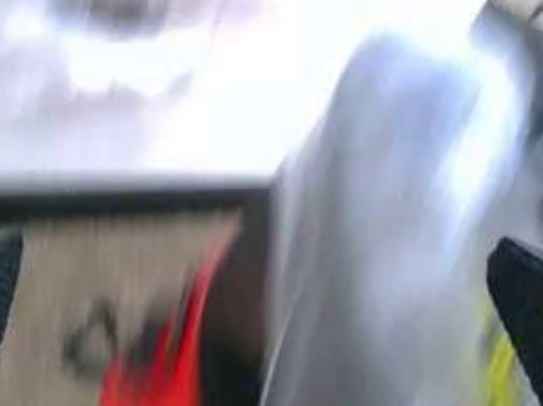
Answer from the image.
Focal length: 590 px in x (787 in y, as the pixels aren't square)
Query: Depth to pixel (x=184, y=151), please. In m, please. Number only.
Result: 0.643
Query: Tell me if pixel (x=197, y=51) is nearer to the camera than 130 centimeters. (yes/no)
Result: yes
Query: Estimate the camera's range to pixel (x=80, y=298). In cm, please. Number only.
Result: 59.6
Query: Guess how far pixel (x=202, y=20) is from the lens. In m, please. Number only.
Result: 0.505
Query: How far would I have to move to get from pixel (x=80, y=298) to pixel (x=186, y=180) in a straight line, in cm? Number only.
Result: 16.1
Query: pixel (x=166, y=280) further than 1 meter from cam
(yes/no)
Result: no
